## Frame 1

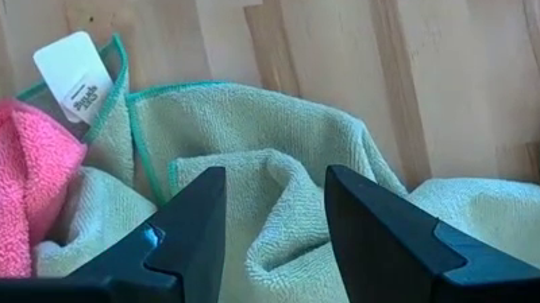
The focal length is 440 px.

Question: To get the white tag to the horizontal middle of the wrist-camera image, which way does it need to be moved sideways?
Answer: right

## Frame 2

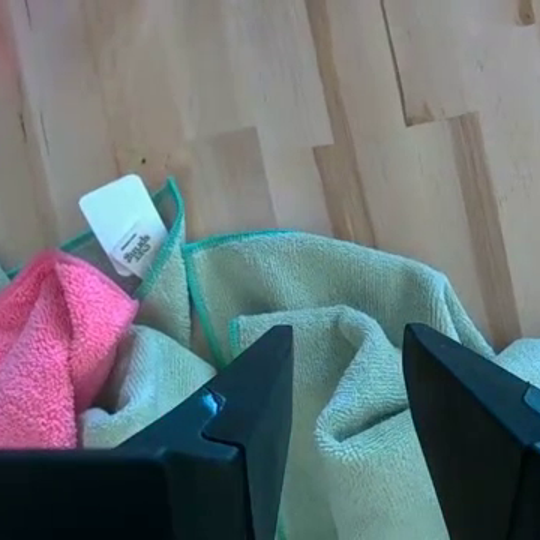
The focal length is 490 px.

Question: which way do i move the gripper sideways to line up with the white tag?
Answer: left

